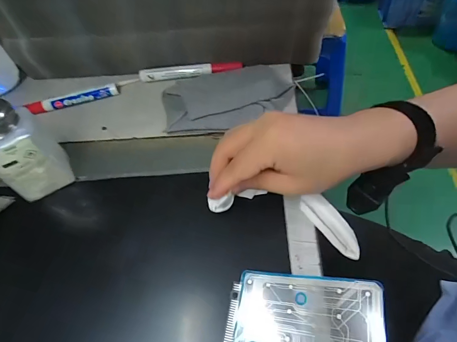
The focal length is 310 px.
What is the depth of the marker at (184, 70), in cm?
41.5
